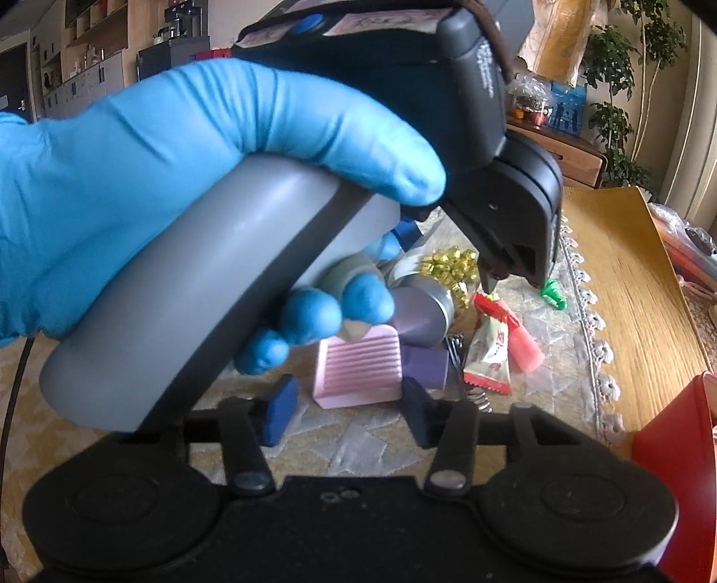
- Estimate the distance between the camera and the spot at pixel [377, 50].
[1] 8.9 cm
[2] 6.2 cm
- 2
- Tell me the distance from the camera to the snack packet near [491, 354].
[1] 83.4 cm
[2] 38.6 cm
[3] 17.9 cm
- 3
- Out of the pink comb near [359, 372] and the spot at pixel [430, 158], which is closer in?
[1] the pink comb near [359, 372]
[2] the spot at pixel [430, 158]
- 2
